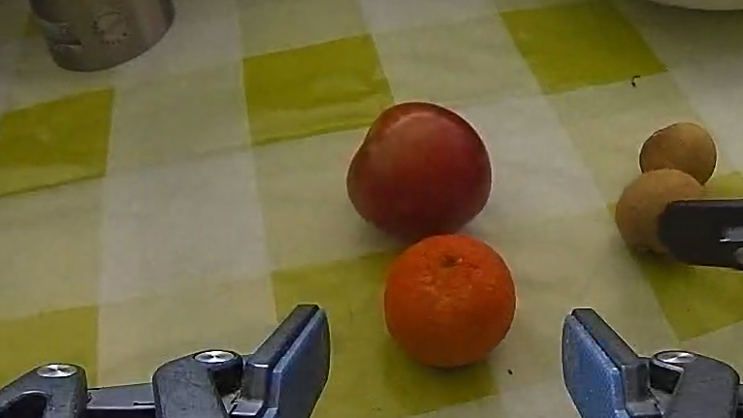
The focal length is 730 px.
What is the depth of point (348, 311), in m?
0.211
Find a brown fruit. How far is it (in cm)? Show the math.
Position in the image: (681, 146)
Edges: (644, 142), (717, 157)
Span in the image = sqrt((717 - 644)**2 + (157 - 142)**2) = 75 px
Real span ~ 2.5 cm
Distance from the camera = focal length * real span / span in the image = 730 * 2.5 / 75 = 24.3 cm
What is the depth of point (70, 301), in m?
0.208
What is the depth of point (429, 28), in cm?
30.9
